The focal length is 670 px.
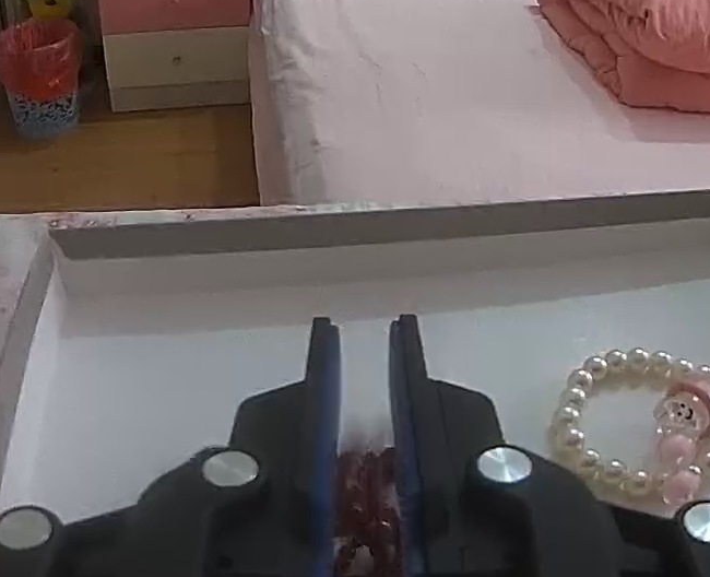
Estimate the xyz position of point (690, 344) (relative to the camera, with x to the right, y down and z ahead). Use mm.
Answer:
(136, 27, 251)

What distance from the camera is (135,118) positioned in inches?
71.30

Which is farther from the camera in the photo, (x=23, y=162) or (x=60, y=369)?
(x=23, y=162)

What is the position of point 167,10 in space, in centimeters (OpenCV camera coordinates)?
(-51.3, -73.6, 165.2)

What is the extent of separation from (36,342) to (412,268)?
0.15m

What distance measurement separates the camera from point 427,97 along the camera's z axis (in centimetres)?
106.4

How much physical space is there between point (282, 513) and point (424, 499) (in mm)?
17

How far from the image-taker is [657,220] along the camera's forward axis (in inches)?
11.05

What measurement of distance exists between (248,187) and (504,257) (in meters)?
1.36

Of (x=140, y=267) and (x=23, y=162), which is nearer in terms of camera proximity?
(x=140, y=267)

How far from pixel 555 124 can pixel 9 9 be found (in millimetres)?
1754

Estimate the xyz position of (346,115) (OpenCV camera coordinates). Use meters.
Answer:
(-0.013, -0.265, 1.007)

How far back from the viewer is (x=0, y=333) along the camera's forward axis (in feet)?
0.79

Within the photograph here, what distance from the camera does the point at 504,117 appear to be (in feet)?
3.37

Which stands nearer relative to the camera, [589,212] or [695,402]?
[695,402]

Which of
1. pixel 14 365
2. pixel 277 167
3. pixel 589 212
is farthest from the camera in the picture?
pixel 277 167

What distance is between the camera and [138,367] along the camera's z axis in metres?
0.23

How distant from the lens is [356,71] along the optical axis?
3.687 feet

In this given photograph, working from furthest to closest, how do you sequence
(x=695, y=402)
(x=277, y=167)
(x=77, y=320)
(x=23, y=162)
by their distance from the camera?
(x=23, y=162), (x=277, y=167), (x=77, y=320), (x=695, y=402)

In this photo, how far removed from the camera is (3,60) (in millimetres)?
1568

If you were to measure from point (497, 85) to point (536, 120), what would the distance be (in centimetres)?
12.6

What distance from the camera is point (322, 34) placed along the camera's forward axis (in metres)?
1.24

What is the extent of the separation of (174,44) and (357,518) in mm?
1775
